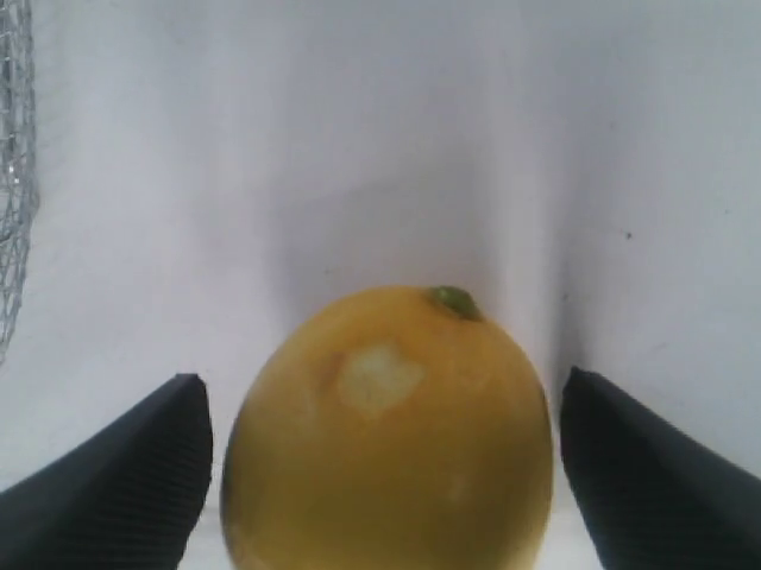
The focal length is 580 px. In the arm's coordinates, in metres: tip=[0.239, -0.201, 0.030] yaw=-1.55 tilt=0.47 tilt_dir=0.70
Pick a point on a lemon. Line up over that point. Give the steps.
Lemon: pixel (387, 439)
Spot straight below the gripper: (387, 414)
Offset right in the picture ~ 0.010 m
Offset up in the picture ~ 0.006 m (as if seen from straight overhead; perspective puts the point's pixel below the landing spot)
Picture right, in the arm's axes = (cos(yaw), sin(yaw)) = (cos(-1.55), sin(-1.55)) = (0.021, -1.000)
Picture up, in the arm's axes = (-sin(yaw), cos(yaw)) = (1.000, 0.021)
Move = offset right * picture right + offset up * picture up = 0.010 * (0.021, -1.000) + 0.006 * (1.000, 0.021) = (0.006, -0.010) m
Target = tip + move = (0.239, -0.201) + (0.006, -0.010) = (0.245, -0.211) m
Length of the move = sqrt(0.006**2 + (-0.010)**2) = 0.012 m
Already lined up (within 0.02 m)? 0.012 < 0.02, so yes
